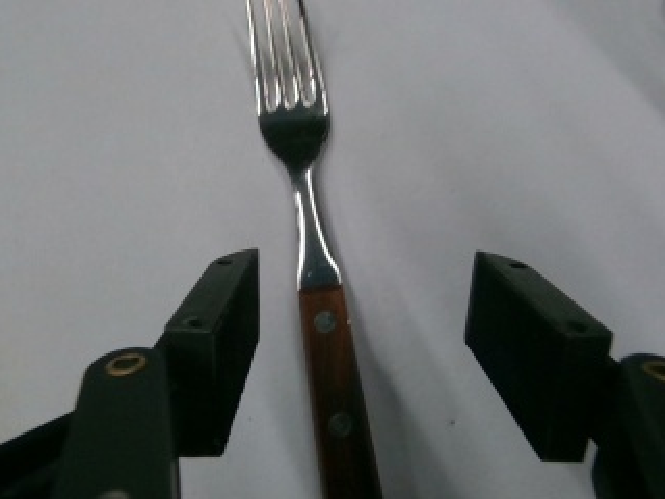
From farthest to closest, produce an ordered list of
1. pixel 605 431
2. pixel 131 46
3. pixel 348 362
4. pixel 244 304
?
pixel 131 46 > pixel 348 362 > pixel 244 304 > pixel 605 431

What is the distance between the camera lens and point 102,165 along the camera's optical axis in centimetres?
15.2

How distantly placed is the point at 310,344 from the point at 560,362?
70 mm

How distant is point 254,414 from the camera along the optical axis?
4.94 inches

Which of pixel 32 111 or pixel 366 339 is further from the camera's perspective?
pixel 32 111

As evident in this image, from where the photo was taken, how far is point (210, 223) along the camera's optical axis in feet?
0.471

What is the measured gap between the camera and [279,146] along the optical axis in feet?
0.485

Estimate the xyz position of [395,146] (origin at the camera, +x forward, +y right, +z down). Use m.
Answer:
(0.149, 0.021, -0.034)

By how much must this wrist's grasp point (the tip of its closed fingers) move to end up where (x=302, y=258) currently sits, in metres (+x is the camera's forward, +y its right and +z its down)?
(0.026, -0.015, -0.004)

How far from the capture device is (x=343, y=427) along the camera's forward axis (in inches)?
4.60

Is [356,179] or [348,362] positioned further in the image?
[356,179]

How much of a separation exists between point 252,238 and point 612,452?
106 millimetres

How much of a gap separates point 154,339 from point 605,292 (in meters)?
0.132

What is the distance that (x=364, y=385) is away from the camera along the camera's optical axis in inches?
4.99

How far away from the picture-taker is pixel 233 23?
16.8 cm

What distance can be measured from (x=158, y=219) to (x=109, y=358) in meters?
0.086

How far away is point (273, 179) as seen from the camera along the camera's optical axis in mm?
147

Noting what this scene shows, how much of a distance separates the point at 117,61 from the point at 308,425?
0.145 m

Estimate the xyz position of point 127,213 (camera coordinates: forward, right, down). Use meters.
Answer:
(0.146, -0.067, -0.012)

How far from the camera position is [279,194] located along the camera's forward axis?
14.5cm

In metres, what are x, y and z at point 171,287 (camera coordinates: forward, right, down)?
(0.138, -0.050, 0.012)

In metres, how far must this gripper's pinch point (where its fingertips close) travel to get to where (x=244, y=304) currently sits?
0.033

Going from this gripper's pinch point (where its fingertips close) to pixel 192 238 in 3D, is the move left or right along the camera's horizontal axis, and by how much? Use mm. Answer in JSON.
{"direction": "left", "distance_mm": 50}

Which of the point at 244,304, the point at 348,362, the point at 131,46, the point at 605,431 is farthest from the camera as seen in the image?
the point at 131,46

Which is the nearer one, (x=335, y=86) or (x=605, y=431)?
(x=605, y=431)

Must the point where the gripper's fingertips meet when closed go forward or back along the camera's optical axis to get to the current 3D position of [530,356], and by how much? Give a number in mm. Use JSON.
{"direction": "back", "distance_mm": 36}

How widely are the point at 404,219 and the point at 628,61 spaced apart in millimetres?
96
